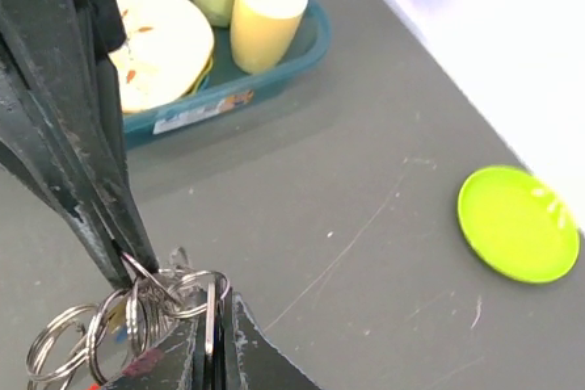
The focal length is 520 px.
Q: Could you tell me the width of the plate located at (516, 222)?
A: roughly 15.3 cm
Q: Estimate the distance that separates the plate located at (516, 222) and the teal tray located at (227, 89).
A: roughly 38.0 cm
